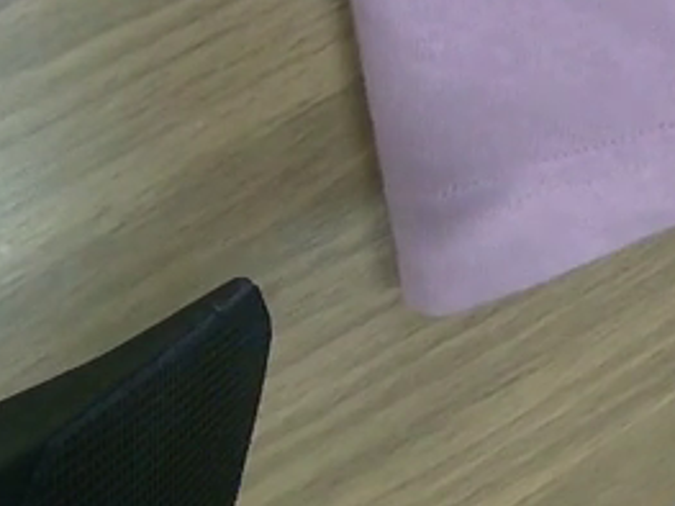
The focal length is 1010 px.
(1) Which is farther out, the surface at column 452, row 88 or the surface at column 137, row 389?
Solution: the surface at column 452, row 88
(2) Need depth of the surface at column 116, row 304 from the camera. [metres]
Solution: 0.199 meters
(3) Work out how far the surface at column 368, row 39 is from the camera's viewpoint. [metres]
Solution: 0.179 meters
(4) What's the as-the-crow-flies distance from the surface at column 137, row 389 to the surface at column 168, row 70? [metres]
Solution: 0.083 meters
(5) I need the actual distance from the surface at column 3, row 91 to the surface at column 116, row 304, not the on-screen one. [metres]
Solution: 0.044 meters
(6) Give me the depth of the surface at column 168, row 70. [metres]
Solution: 0.180 meters
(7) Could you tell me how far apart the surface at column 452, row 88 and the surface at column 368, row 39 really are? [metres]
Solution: 0.018 meters
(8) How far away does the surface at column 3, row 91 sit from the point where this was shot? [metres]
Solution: 0.178 meters
